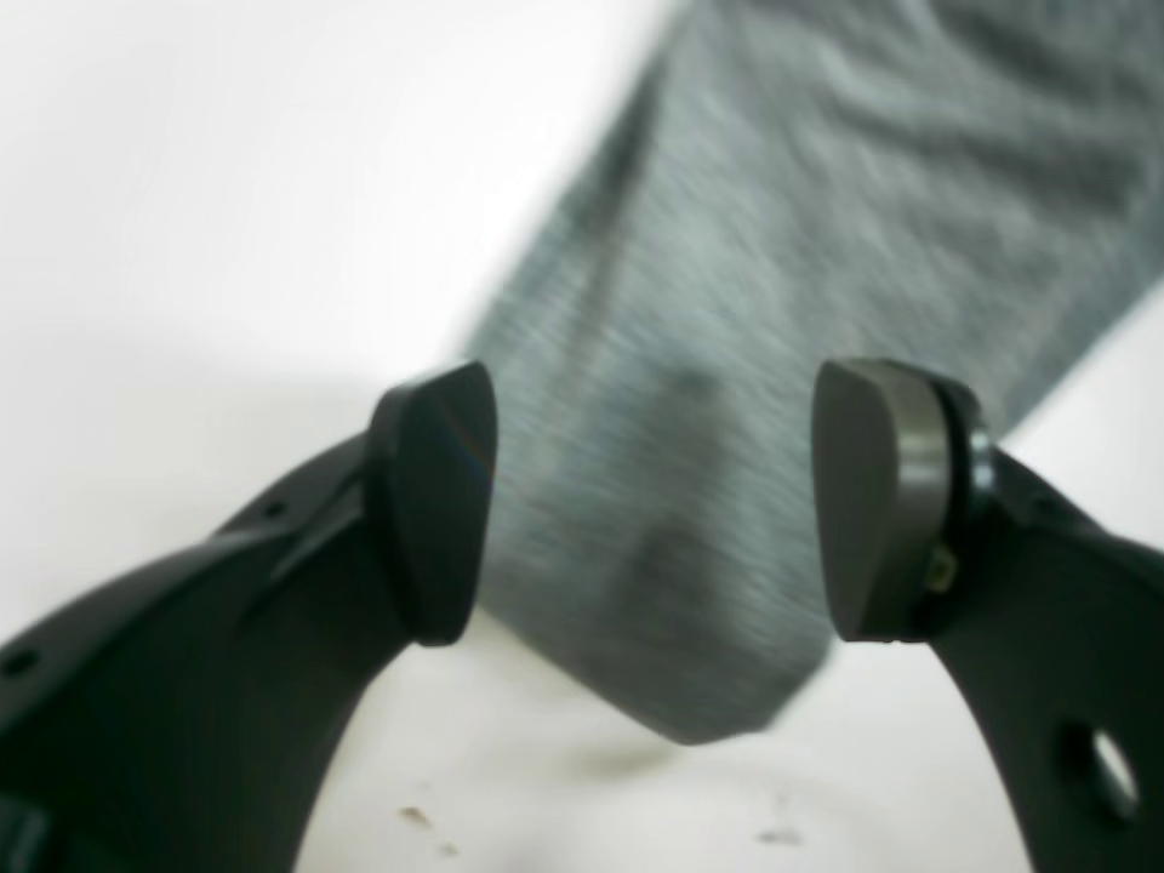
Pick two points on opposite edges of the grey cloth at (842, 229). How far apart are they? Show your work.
True size: about 15.8 cm
Endpoints: (653, 61), (1035, 401)
Apparent size = sqrt((1035 - 653)^2 + (401 - 61)^2) = 511 px
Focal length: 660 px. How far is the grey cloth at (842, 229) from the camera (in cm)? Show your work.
Depth = focal length * true size / apparent size = 660 * 15.8 / 511 = 20.4 cm
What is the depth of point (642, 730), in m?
0.219
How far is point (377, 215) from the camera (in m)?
0.217
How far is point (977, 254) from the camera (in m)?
0.200
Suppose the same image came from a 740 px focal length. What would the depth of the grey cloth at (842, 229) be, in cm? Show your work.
Depth = focal length * true size / apparent size = 740 * 15.8 / 511 = 22.9 cm
